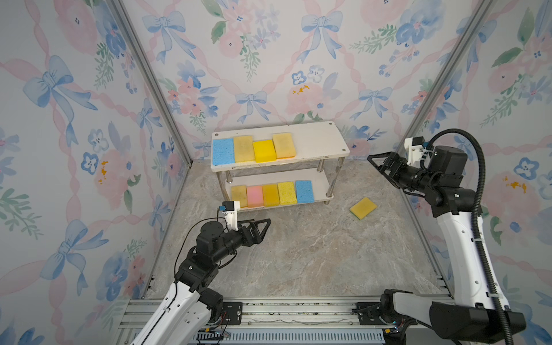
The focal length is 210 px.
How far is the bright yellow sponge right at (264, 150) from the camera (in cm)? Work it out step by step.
True span: about 7.4 cm
Edges: (254, 152), (275, 149)
Span in the image = sqrt((275 - 254)^2 + (152 - 149)^2) = 21 px
Depth = focal length * true span / span in the image = 210 * 7.4 / 21 = 74.0 cm
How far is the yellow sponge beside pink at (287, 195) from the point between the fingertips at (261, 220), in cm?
29.1
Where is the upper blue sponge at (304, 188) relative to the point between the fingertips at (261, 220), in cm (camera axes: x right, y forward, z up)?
17.9, 29.4, 10.2
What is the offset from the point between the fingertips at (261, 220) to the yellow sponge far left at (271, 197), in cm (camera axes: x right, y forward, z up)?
2.4, 24.9, 6.2
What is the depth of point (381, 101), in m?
0.990
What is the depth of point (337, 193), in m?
1.096
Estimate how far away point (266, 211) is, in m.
1.028
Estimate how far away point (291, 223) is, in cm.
98.6
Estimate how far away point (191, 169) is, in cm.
120.9
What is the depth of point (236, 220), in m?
0.640
